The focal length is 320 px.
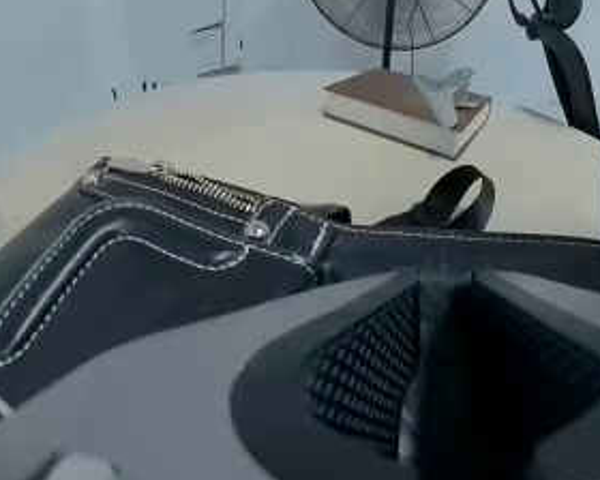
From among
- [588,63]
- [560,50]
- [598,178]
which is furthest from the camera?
[588,63]

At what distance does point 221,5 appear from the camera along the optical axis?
49.71 inches

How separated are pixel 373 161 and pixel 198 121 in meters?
0.291

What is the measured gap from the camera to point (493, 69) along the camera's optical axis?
3.998 feet

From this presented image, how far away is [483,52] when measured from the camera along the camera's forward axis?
46.32 inches

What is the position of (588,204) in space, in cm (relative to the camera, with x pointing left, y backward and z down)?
(-32.2, -27.8, -1.5)

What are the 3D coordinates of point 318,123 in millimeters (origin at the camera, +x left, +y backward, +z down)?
(-20, -472, -170)

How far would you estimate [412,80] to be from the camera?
1.492 feet

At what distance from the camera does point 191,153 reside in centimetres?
44.1

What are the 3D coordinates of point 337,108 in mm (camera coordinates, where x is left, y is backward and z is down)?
(-47, -459, -191)

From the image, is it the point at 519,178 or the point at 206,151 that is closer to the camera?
the point at 519,178

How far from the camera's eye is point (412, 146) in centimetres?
40.4

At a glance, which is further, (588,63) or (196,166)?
(588,63)

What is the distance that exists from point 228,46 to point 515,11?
1316 millimetres

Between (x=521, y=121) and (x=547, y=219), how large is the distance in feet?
0.870

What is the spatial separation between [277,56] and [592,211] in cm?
150.0

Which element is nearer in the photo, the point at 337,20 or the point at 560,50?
the point at 560,50

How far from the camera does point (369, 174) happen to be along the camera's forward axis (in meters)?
0.373

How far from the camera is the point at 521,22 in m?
0.461

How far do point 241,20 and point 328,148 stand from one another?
1312mm

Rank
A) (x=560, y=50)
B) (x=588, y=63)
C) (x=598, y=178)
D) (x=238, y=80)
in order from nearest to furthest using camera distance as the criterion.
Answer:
(x=598, y=178)
(x=560, y=50)
(x=238, y=80)
(x=588, y=63)

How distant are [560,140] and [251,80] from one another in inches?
23.33

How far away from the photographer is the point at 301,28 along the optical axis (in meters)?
1.312
